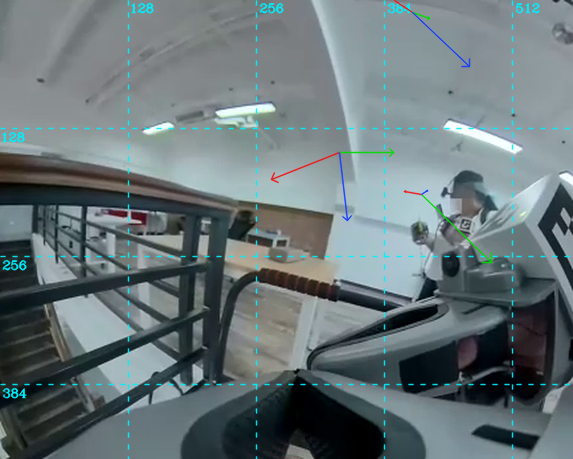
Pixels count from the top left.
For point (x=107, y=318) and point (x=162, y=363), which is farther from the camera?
point (x=107, y=318)
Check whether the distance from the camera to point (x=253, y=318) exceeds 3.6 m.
no
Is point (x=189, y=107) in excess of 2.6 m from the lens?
yes
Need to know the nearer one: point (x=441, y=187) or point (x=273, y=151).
point (x=441, y=187)
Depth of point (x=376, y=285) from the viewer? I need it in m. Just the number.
3.82
